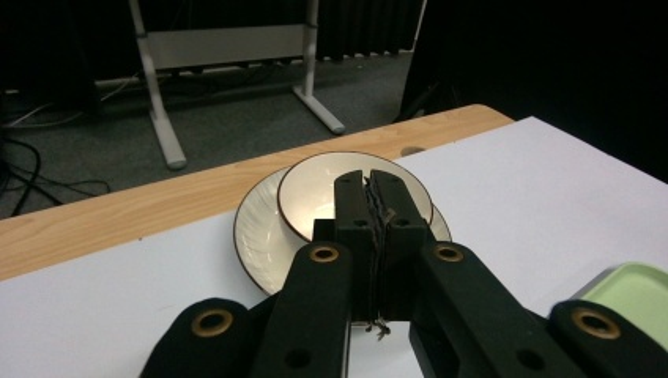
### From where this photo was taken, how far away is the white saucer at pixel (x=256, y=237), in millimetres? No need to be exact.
278 millimeters.

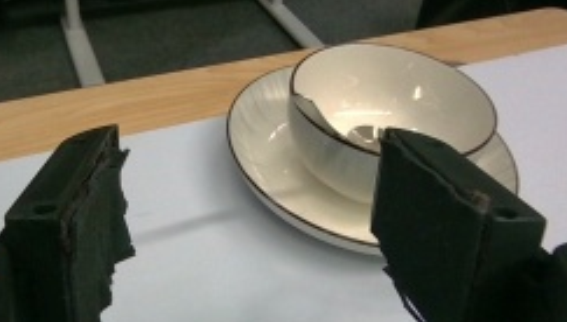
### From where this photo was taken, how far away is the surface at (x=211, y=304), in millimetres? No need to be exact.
259 millimeters.

